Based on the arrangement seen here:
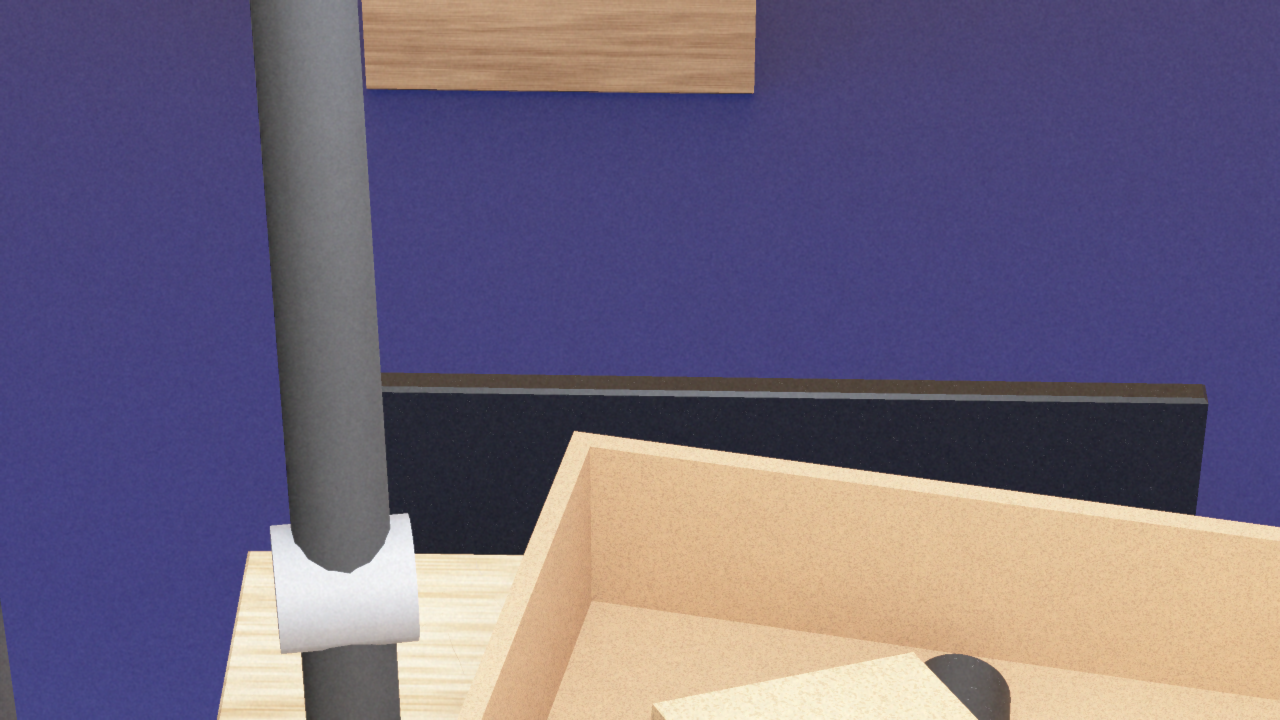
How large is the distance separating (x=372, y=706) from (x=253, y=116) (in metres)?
2.355

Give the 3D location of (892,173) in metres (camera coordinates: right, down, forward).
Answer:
(0.291, -0.215, 4.038)

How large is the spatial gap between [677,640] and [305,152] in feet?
1.692

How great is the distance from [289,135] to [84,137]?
2466 millimetres

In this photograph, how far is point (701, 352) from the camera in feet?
12.300

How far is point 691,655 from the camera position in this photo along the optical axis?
208.1 cm

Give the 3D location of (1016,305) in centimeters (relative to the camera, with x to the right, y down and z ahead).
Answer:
(41.1, -5.9, 382.0)

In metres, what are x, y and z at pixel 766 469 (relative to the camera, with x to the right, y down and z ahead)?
(0.074, 0.064, 2.037)

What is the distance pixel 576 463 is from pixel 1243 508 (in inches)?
63.89

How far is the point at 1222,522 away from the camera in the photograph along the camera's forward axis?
1.996m

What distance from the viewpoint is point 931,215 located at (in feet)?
13.012

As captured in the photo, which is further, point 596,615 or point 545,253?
point 545,253

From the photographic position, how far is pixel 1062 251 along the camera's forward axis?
390.6 centimetres

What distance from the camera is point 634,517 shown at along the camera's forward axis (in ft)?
6.818

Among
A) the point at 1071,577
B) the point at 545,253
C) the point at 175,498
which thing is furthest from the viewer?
the point at 545,253

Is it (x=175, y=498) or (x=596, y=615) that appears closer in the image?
(x=596, y=615)

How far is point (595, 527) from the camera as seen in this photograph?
6.855 ft

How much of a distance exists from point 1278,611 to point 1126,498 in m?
1.389

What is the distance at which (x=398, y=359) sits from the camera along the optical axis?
3739mm

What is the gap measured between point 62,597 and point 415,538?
348mm

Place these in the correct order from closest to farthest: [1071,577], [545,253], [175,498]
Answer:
[1071,577], [175,498], [545,253]

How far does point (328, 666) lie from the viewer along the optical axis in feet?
6.023
